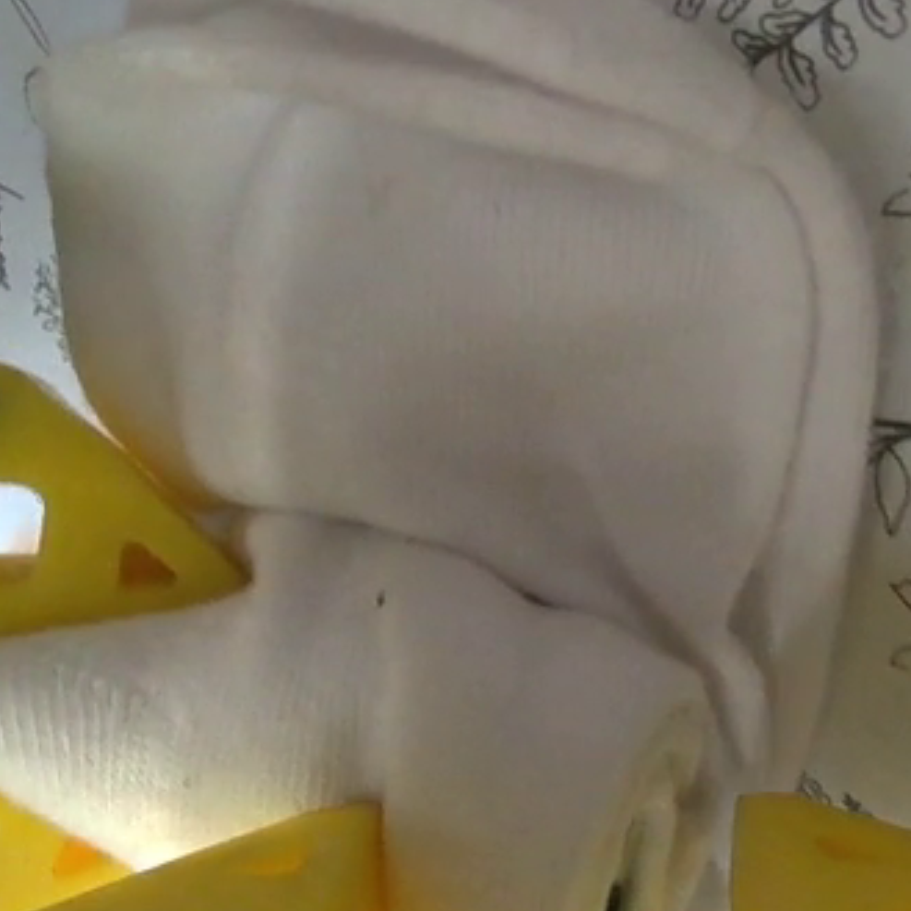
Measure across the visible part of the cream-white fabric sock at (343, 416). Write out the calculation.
True span ≈ 8.5 cm
Endpoints: (58, 263), (826, 676)
Span in pixels = √((826 − 58)² + (676 − 263)²) = 872 px
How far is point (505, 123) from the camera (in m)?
0.08
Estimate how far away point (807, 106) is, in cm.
7.9
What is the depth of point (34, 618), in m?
0.10
